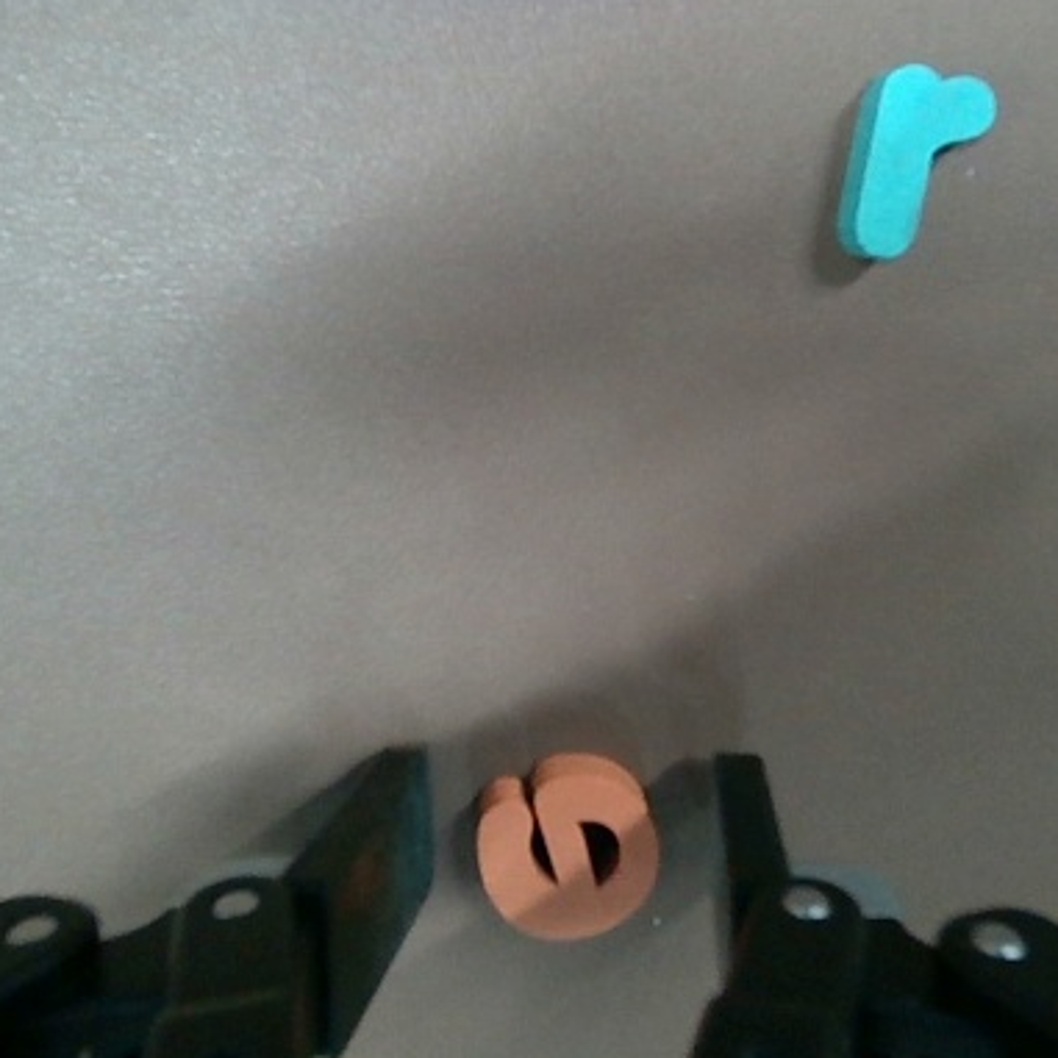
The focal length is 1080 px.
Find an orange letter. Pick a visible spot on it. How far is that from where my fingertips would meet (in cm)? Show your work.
Where the fingertips would meet: at (575, 814), depth ≈ 16.4 cm
Orange letter: at (565, 845), depth ≈ 15.1 cm
Ahead = object depth − fingertip depth = 15.1 − 16.4 = -1.3 cm
Right of the fingertips ≈ -0.1 cm
Down from the fingertips ≈ 0.0 cm
Total distance = √(ahead² + right² + down²) = √((-1.3)² + (-0.1)² + 0.0²) = 1.3 cm
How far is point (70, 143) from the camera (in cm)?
13.5
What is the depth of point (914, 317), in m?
0.154
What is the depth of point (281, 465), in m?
0.145
